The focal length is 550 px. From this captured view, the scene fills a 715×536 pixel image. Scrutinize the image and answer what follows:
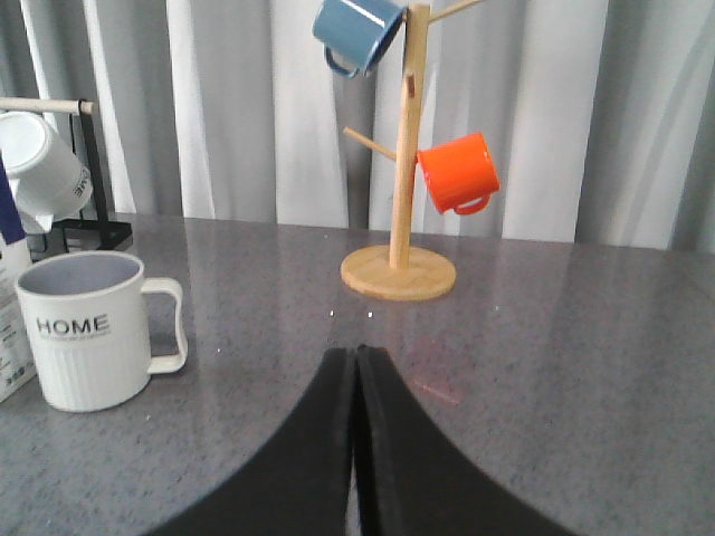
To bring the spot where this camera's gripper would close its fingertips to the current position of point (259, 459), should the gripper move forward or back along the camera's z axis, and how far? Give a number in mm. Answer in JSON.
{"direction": "back", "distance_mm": 42}

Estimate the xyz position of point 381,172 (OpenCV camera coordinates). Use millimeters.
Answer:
(37, -112, 742)

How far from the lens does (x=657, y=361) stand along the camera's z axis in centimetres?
48.5

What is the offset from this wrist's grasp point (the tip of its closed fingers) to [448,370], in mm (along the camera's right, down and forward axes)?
(76, 65, 346)

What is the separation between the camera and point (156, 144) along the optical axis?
785 mm

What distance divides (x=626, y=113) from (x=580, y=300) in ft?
0.85

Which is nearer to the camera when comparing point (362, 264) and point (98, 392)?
point (98, 392)

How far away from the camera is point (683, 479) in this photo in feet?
1.18

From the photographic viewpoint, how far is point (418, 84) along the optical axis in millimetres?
532

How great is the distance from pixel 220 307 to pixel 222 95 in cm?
32.4

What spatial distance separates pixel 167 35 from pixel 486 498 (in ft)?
2.58

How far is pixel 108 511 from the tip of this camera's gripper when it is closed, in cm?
27.8

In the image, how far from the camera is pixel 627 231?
2.403 feet

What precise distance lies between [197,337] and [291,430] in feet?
1.43

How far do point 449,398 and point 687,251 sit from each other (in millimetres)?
486

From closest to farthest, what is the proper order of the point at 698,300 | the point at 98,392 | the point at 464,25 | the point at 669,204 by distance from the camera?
1. the point at 98,392
2. the point at 698,300
3. the point at 464,25
4. the point at 669,204

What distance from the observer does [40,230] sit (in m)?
0.57

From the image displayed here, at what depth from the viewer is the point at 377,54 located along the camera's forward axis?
53.1cm

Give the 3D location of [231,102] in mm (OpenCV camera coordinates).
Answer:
(-162, -204, 735)

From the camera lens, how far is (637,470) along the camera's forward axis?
0.36 meters

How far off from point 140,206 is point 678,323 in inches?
27.21

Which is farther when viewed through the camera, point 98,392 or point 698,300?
point 698,300

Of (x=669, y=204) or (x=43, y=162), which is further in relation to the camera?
(x=669, y=204)

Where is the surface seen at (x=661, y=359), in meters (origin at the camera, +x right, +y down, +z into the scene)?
(0.271, 0.091, 0.489)

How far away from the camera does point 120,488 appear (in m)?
0.34

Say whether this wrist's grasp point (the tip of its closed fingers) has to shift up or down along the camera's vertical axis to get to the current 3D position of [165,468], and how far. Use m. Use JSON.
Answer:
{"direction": "down", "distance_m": 0.104}

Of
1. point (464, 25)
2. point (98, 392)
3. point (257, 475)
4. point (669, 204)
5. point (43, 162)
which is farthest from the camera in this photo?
point (669, 204)
